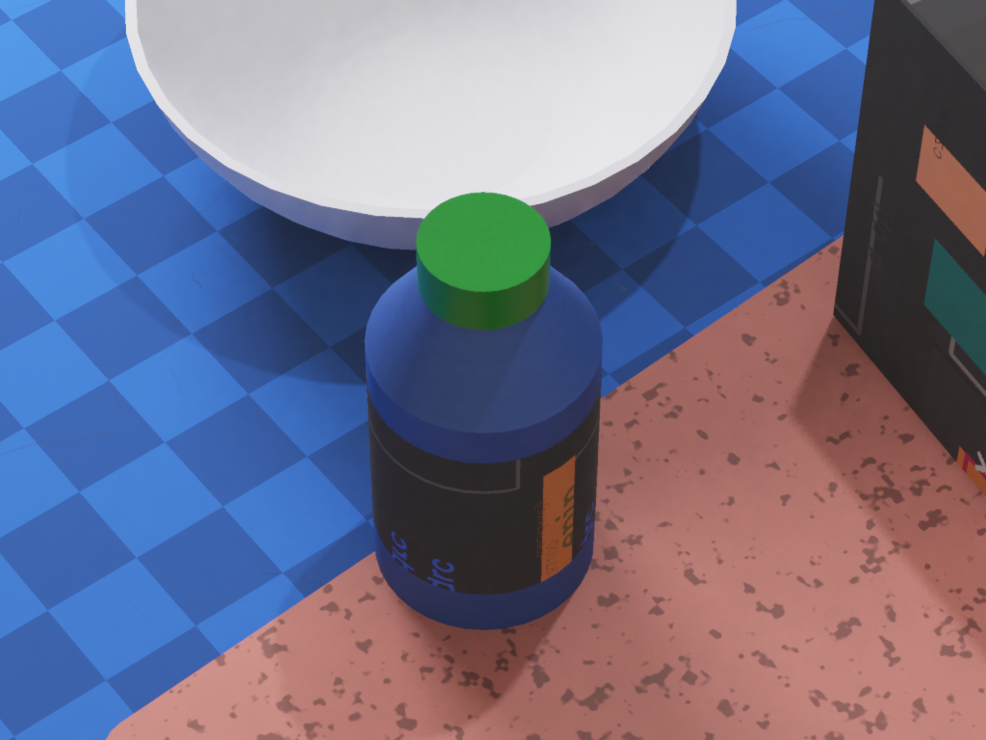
Tell me how far into the scene the bowl at pixel column 427, row 99 sits, measured from the camera. (in centimetres) A rough figure will do. Spell it out.
=> eighty-six centimetres
Does the bottle at pixel column 483, row 420 sit beyond the 200 centimetres mark from the camera? Reply YES or NO.
=> NO
Say the depth of the spot at pixel column 957, row 123. (in centimetres) A rough figure will do. Spell it out.
=> seventy-two centimetres
Quick sanity check: the spot at pixel column 586, row 409 more than 150 centimetres out from the camera? Reply YES or NO.
=> NO
What's the distance to the spot at pixel column 428, row 300 from the camera position (centimetres)? A rough figure will do. Spell it out.
=> sixty-nine centimetres
distance from camera to the spot at pixel column 465, row 488 (centimetres)? A rough figure will do. Spell it out.
=> seventy-one centimetres
Compute the depth of the spot at pixel column 65, row 425 in camera coordinates. (in centimetres) A rough figure will do. Spell it out.
=> seventy-nine centimetres
